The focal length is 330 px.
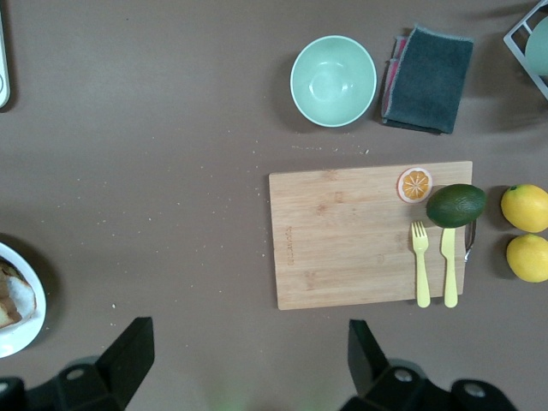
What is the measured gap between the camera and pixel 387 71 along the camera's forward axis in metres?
0.50

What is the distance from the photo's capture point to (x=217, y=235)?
551 millimetres

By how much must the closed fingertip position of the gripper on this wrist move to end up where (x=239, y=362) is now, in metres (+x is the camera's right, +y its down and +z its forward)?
(-0.057, 0.228, 0.445)

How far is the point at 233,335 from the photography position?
59.5 centimetres

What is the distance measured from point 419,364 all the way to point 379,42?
1.875ft

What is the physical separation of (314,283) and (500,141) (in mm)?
382

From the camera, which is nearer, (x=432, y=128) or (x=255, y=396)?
(x=432, y=128)

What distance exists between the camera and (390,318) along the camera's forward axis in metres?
0.60

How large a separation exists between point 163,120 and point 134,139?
54 mm

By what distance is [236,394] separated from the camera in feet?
2.05

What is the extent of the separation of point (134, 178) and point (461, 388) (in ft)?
1.71

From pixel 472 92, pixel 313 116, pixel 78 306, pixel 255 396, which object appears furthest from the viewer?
pixel 255 396

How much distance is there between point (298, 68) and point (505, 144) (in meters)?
0.36

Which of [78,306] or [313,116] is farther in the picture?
[78,306]

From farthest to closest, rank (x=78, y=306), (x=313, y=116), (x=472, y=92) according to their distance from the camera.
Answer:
(x=78, y=306), (x=472, y=92), (x=313, y=116)

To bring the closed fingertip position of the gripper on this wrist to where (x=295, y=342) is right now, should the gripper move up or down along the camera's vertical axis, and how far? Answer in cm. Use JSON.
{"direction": "down", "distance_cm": 18.7}

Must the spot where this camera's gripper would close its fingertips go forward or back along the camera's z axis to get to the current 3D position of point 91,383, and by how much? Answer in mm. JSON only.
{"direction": "back", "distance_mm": 62}

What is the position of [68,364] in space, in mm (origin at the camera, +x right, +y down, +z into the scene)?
(-377, 287, 597)

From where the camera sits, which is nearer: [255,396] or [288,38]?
[288,38]

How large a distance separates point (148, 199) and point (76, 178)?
0.12 m

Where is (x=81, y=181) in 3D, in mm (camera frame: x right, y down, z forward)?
(-309, -40, 523)

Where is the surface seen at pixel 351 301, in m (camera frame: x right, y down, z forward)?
(0.130, 0.164, 0.572)

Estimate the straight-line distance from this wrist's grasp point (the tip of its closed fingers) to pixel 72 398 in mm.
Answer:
85

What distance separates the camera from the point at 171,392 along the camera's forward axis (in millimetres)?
619

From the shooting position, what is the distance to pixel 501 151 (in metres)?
0.54

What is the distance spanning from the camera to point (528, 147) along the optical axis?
0.54m

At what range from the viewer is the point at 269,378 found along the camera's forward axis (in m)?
0.62
